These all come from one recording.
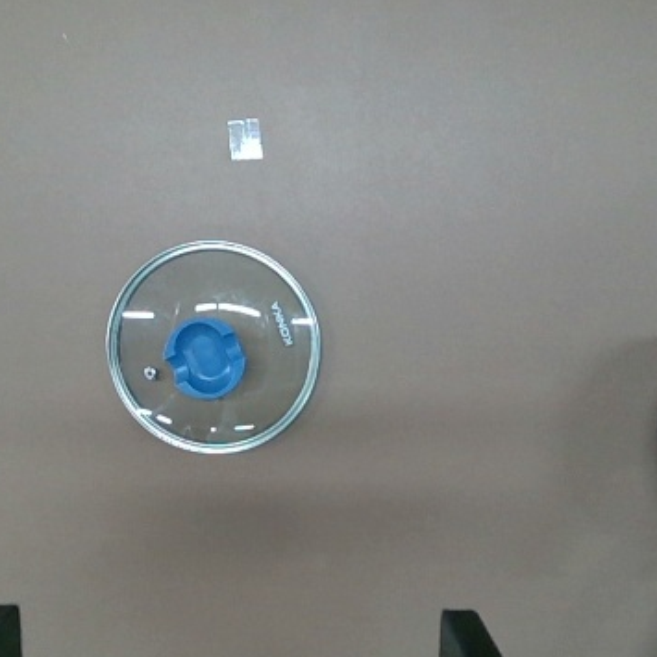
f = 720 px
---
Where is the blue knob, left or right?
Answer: left
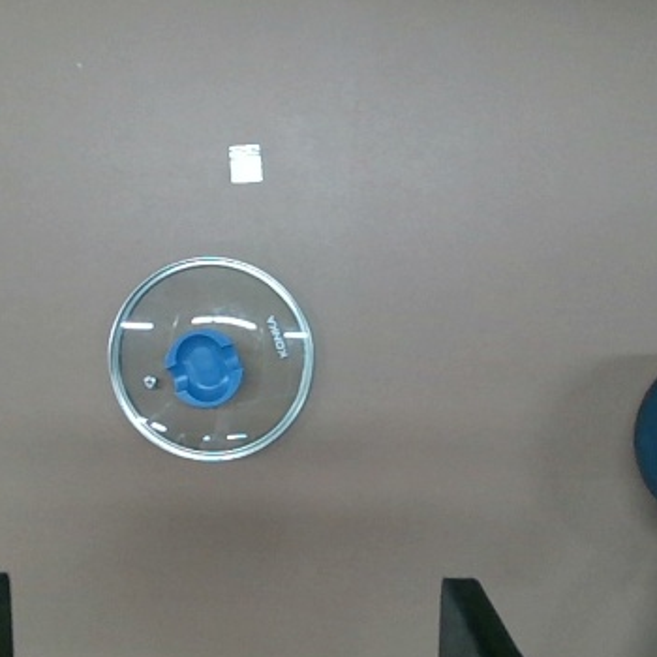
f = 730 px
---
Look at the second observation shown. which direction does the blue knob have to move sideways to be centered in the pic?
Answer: right
